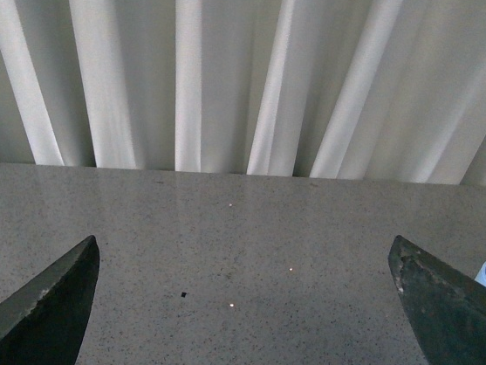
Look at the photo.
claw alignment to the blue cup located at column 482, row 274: 10.5 inches right / 7.4 inches down.
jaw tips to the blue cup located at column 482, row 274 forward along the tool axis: 6.8 inches.
